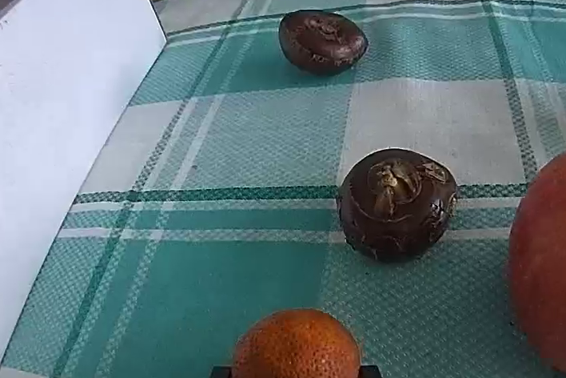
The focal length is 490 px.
<question>Quick check: is the dark fruit at (x=397, y=203) less than 0.02 metres wide? True or false?</question>
<answer>False</answer>
<question>If the cloth at (x=445, y=106) marks the destination, how far should the orange at (x=293, y=371) travel left/right, up/down and forward/back as the camera sees it?</question>
<answer>0.072 metres right, 0.097 metres up, 0.105 metres forward</answer>
<question>To place the dark fruit at (x=397, y=203) at the orange at (x=293, y=371), which direction across the image would it travel, left or right?</question>
<answer>Left</answer>
